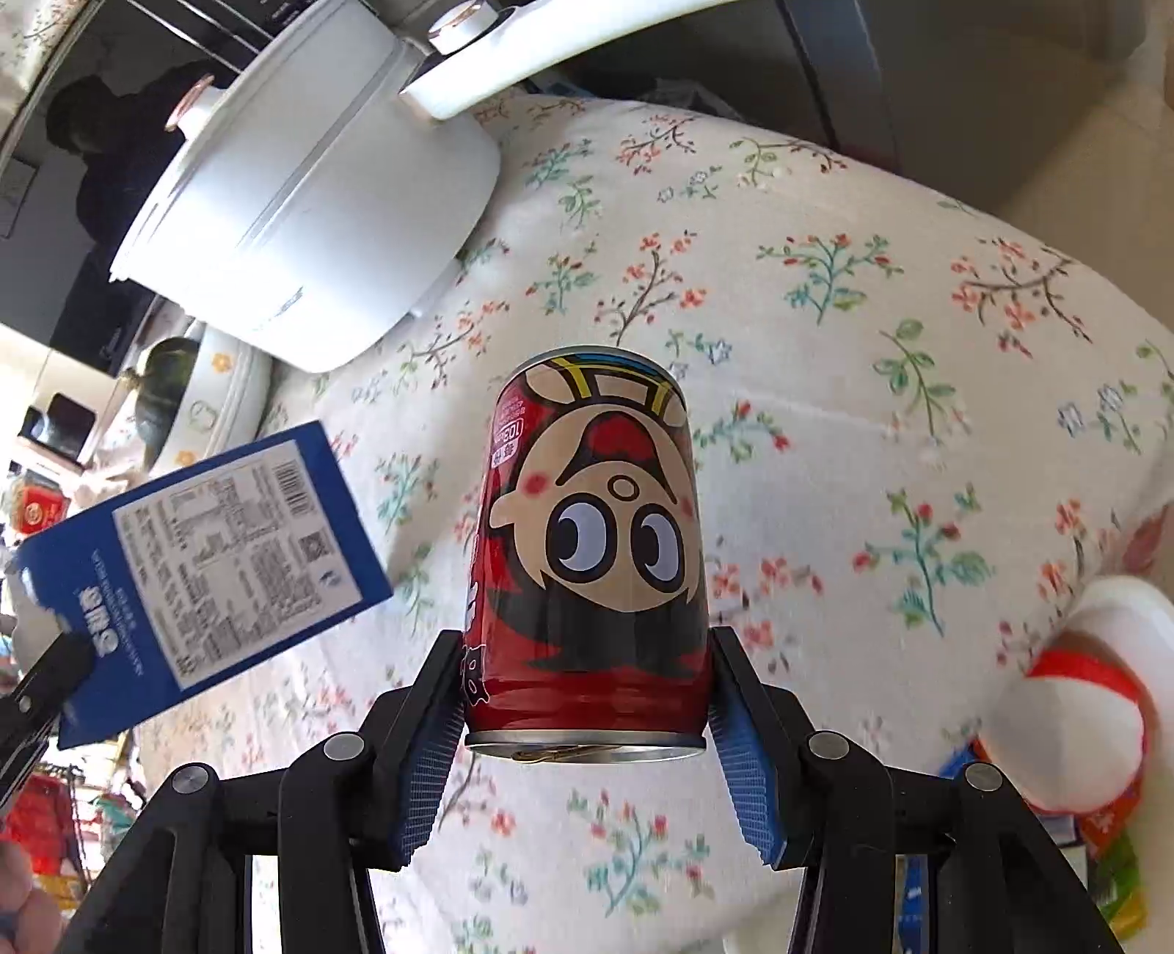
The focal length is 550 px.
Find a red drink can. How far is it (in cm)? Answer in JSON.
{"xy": [585, 660], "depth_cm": 7.8}
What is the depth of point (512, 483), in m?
0.093
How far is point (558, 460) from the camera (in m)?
0.091
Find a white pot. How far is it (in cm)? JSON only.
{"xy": [315, 207], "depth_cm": 21.0}
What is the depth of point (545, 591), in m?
0.083
